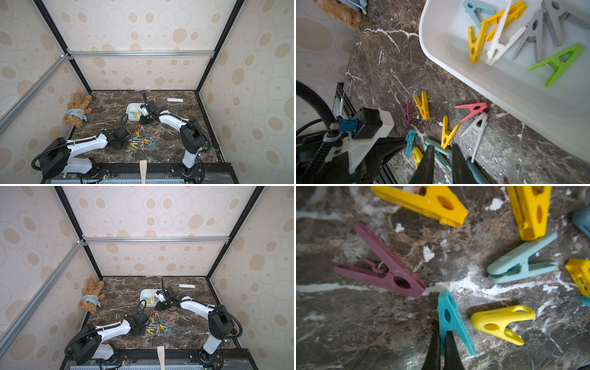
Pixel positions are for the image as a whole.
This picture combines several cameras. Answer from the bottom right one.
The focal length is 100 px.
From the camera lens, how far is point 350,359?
8.7 centimetres

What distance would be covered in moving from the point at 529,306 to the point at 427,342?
0.365ft

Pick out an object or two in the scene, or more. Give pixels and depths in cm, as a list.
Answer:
- purple peg (385, 269): 7.0 cm
- teal clothespin (448, 313): 8.2 cm

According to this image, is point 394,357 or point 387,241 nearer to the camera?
point 387,241

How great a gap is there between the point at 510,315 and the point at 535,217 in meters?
0.073

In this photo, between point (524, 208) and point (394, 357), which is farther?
point (394, 357)

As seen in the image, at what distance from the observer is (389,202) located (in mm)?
66

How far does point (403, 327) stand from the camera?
8.9cm

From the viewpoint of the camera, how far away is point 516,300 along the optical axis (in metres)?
0.104

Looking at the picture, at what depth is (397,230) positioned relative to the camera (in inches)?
2.79

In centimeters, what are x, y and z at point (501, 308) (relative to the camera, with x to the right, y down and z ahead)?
(5.7, 2.8, 9.9)

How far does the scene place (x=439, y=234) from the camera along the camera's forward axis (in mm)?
76

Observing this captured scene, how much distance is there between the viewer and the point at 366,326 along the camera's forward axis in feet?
0.273

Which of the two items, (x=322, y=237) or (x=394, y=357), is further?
(x=394, y=357)

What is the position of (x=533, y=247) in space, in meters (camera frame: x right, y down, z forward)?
(0.069, -0.022, 0.077)

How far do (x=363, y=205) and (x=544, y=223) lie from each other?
0.413 ft

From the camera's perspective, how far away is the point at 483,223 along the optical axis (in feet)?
0.263

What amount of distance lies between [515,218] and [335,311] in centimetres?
15.5
